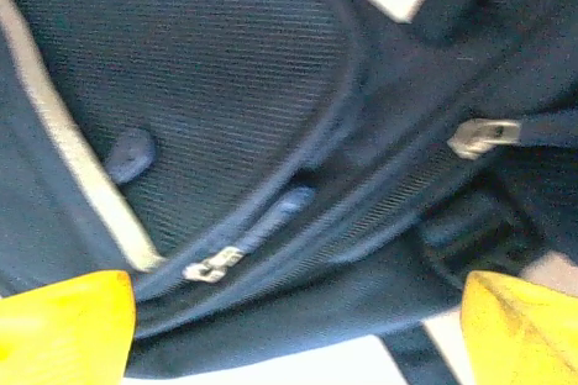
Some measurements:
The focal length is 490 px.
Lining up the fingers on the dark strap at (432, 381) means moving them 6cm to the right and 14cm down.
